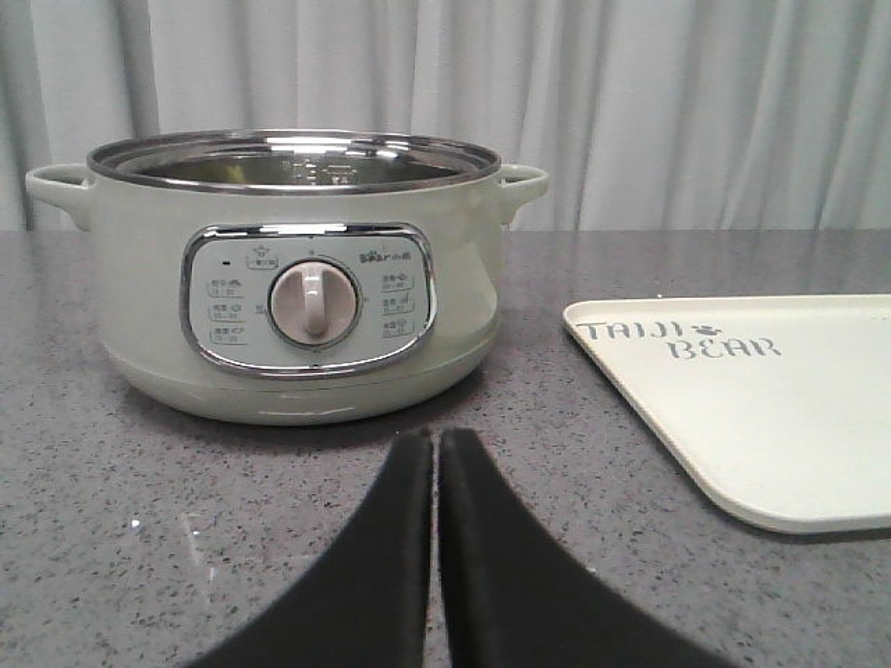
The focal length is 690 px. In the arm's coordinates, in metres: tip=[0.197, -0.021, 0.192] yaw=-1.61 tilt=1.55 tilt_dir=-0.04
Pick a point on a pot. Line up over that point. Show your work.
Pot: pixel (308, 285)
Spot straight below the gripper: below the picture
Error right in the picture ≈ -0.048 m
Error up in the picture ≈ 0.186 m
Picture right, in the arm's axes = (cos(yaw), sin(yaw)) = (cos(-1.61), sin(-1.61)) = (-0.039, -0.999)
Picture up, in the arm's axes = (-sin(yaw), cos(yaw)) = (0.999, -0.039)
Move = error right × picture right + error up × picture up = -0.048 × (-0.039, -0.999) + 0.186 × (0.999, -0.039) = (0.188, 0.041) m
Target = tip + move = (0.197, -0.021) + (0.188, 0.041) = (0.385, 0.020) m
Distance to move = √(0.188² + 0.041²) = 0.192 m
Lined up before moving (within 0.02 m)? 0.192 ≥ 0.02, so no
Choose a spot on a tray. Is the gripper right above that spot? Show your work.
Tray: pixel (780, 397)
Spot straight below the gripper: below the picture
Error right in the picture ≈ 0.222 m
Error up in the picture ≈ 0.258 m
Picture right, in the arm's axes = (cos(yaw), sin(yaw)) = (cos(-1.61), sin(-1.61)) = (-0.039, -0.999)
Picture up, in the arm's axes = (-sin(yaw), cos(yaw)) = (0.999, -0.039)
Move = error right × picture right + error up × picture up = 0.222 × (-0.039, -0.999) + 0.258 × (0.999, -0.039) = (0.249, -0.232) m
Target = tip + move = (0.197, -0.021) + (0.249, -0.232) = (0.446, -0.253) m
Distance to move = √(0.249² + (-0.232)²) = 0.340 m
Lined up (within 0.02 m)? 0.340 ≥ 0.02, so no
